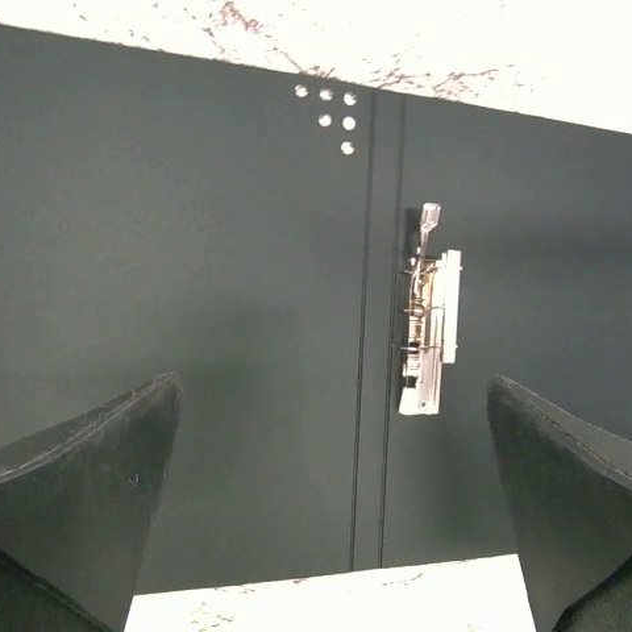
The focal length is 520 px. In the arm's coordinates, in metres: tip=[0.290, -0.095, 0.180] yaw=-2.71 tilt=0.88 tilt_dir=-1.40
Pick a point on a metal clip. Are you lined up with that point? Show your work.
Metal clip: pixel (428, 348)
Spot straight below the gripper: (260, 346)
Error right in the picture ≈ 0.104 m
Error up in the picture ≈ -0.003 m
Picture right, in the arm's axes = (cos(yaw), sin(yaw)) = (cos(-2.71), sin(-2.71)) = (-0.908, -0.418)
Picture up, in the arm's axes = (-sin(yaw), cos(yaw)) = (0.418, -0.908)
Move = error right × picture right + error up × picture up = 0.104 × (-0.908, -0.418) + (-0.003) × (0.418, -0.908) = (-0.096, -0.041) m
Target = tip + move = (0.290, -0.095) + (-0.096, -0.041) = (0.194, -0.136) m
Length of the move = √((-0.096)² + (-0.041)²) = 0.104 m
Lined up (within 0.02 m)? 0.104 ≥ 0.02, so no
